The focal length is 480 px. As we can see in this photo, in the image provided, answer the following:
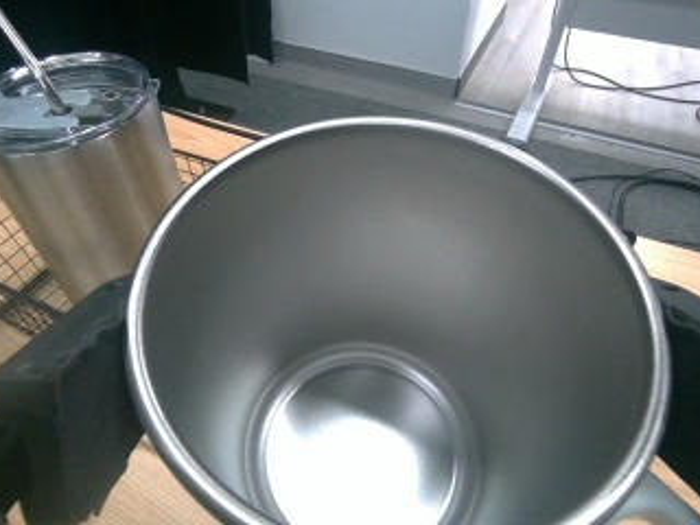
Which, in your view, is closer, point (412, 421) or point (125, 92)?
point (412, 421)

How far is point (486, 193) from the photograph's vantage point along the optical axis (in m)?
0.094

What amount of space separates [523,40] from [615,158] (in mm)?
820

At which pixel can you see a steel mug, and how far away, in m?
(403, 329), 0.119 m

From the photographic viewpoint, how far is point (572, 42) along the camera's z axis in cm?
205.0

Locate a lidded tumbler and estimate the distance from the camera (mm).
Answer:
(75, 173), 212 mm

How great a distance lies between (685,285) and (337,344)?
13.82 inches

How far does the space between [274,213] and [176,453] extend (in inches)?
1.96

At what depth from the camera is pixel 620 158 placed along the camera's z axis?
1.523m

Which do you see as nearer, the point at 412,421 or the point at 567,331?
the point at 567,331

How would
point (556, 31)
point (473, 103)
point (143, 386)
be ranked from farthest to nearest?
point (473, 103)
point (556, 31)
point (143, 386)

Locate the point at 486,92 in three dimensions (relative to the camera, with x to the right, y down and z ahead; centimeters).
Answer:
(50.3, -62.5, 175.7)

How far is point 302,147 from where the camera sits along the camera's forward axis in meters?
0.091

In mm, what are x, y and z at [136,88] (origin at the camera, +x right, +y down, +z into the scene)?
(-103, -84, 226)

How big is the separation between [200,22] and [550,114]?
1.189 metres

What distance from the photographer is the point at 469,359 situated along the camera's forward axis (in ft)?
0.357

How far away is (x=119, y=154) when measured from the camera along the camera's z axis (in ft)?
0.721

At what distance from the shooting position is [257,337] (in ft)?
0.336

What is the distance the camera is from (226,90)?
1784 mm
